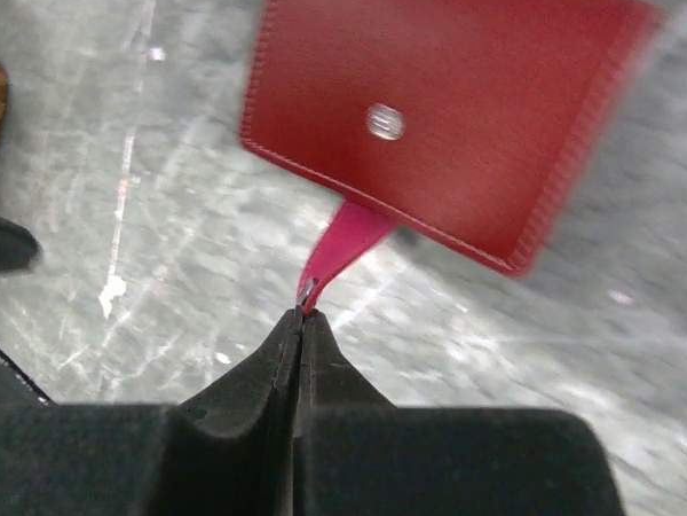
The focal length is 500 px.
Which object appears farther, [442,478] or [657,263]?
[657,263]

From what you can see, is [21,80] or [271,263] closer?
[271,263]

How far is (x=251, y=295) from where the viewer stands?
0.222m

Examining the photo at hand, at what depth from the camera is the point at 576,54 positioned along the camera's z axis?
11.4 cm

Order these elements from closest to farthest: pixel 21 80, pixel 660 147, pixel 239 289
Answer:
pixel 660 147 < pixel 239 289 < pixel 21 80

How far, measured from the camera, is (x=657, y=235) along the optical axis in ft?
0.463

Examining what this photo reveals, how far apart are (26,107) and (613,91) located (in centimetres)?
28.9

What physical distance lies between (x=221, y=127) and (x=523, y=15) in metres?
0.129

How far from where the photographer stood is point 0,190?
1.000 feet

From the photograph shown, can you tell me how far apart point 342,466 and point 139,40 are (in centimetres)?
23.4

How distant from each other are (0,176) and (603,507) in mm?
362

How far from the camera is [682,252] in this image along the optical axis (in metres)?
0.139

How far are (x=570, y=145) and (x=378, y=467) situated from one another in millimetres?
110

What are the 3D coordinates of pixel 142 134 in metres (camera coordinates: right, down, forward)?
(-0.095, -0.058, 0.230)

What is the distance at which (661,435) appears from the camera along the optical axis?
154 mm

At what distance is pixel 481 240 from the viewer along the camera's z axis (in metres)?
0.136

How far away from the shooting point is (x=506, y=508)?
2.9 cm

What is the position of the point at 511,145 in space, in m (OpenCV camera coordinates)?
(0.042, -0.028, 0.126)

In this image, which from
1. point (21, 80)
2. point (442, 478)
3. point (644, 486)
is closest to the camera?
point (442, 478)

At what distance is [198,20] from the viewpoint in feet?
0.650

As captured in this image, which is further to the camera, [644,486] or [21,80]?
[21,80]

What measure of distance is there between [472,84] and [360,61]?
0.106 feet

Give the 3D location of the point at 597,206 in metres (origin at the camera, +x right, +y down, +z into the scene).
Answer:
(0.073, -0.015, 0.147)
